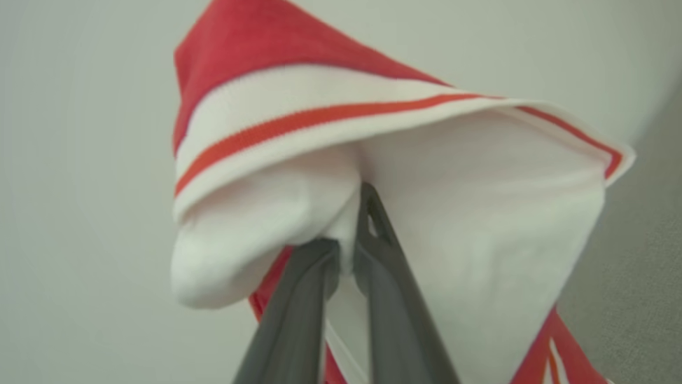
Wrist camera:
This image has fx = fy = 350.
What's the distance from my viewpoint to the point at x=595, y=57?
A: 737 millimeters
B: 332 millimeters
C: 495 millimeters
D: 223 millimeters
C: 495 millimeters
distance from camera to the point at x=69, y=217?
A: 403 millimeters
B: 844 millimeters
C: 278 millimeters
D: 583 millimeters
C: 278 millimeters
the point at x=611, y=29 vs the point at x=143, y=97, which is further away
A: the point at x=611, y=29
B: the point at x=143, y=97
A: the point at x=611, y=29
